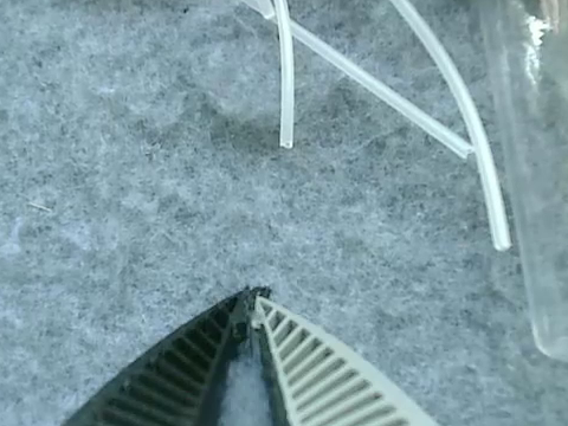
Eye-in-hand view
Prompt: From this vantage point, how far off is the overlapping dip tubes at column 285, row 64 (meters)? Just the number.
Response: 0.133

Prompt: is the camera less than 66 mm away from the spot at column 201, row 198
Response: No

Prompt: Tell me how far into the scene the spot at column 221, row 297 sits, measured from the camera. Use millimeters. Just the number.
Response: 132

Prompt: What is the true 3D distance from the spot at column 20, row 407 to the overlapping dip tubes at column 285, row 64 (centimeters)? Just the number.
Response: 11.1

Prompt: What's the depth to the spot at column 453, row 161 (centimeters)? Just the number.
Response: 12.9

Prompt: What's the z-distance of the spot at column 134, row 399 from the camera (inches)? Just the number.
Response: 3.6

